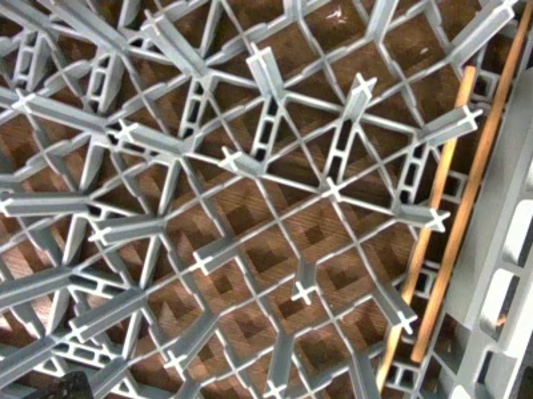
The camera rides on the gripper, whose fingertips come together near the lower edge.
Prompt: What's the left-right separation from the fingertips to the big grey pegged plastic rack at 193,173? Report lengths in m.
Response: 0.078 m to the left, more or less.

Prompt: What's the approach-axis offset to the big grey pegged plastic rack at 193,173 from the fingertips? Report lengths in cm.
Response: 21.5 cm or so.

